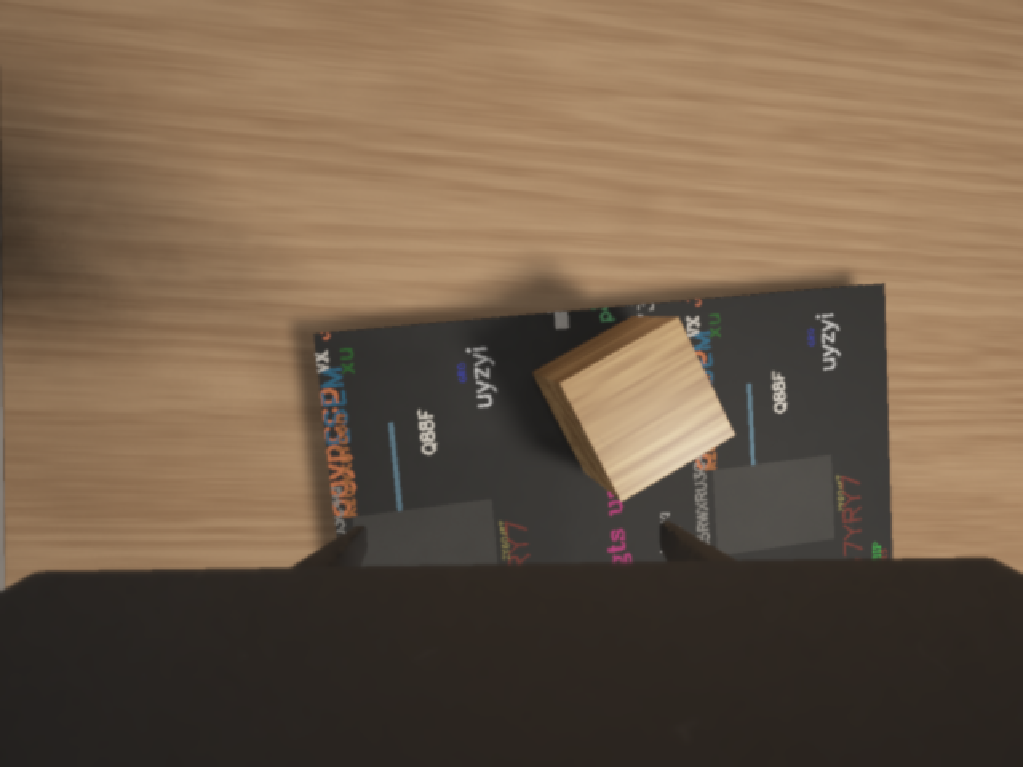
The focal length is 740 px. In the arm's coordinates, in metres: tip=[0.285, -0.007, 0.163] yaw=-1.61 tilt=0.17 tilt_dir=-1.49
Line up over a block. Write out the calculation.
Block: at (635, 403)
Spot straight below the gripper: (457, 441)
Error right in the picture ≈ 0.053 m
Error up in the picture ≈ 0.018 m
Picture right, in the arm's axes = (cos(yaw), sin(yaw)) = (cos(-1.61), sin(-1.61)) = (-0.039, -0.999)
Picture up, in the arm's axes = (-sin(yaw), cos(yaw)) = (0.999, -0.039)
Move = error right × picture right + error up × picture up = 0.053 × (-0.039, -0.999) + 0.018 × (0.999, -0.039) = (0.016, -0.054) m
Goal = tip + move = (0.285, -0.007) + (0.016, -0.054) = (0.301, -0.061) m
Length of the move = √(0.016² + (-0.054)²) = 0.056 m
Lined up already (within 0.02 m)? 0.056 ≥ 0.02, so no
